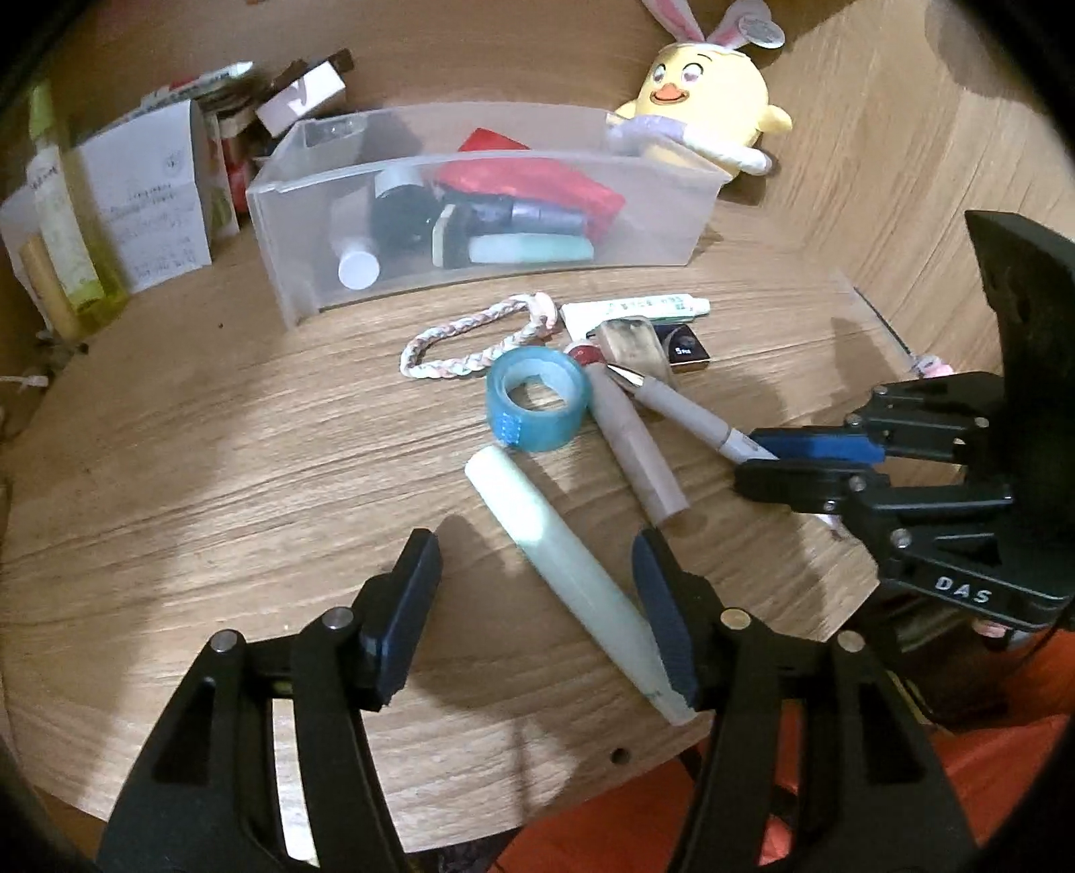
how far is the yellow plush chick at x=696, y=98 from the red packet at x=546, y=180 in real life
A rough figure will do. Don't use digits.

Twenty-six centimetres.

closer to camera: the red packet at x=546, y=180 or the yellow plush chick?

The red packet.

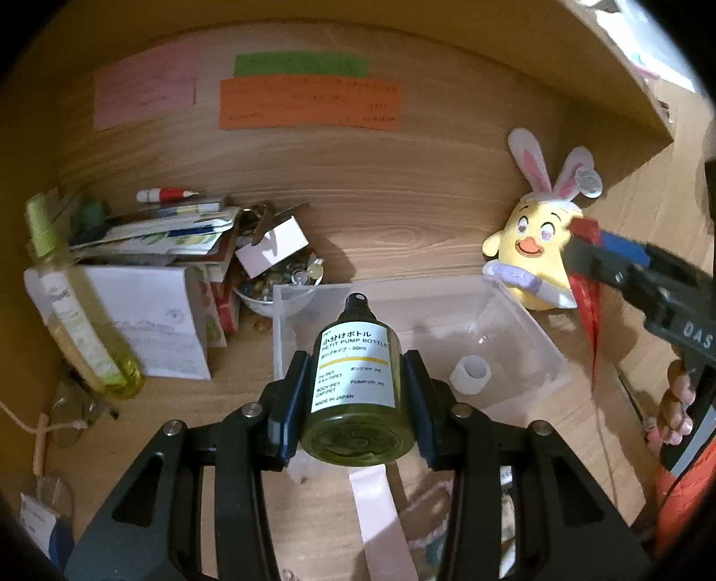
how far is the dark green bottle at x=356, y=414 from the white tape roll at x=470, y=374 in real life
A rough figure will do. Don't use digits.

Twenty-two centimetres.

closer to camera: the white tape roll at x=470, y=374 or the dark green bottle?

The dark green bottle.

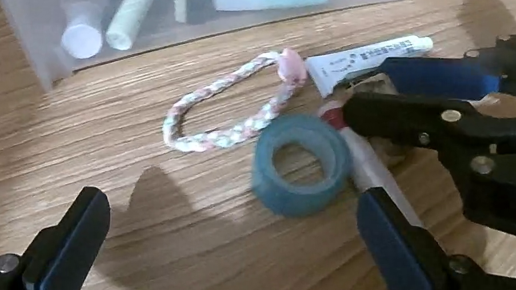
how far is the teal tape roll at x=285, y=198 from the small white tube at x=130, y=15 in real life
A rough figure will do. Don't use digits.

Eleven centimetres.

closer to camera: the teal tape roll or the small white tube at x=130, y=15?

The teal tape roll.

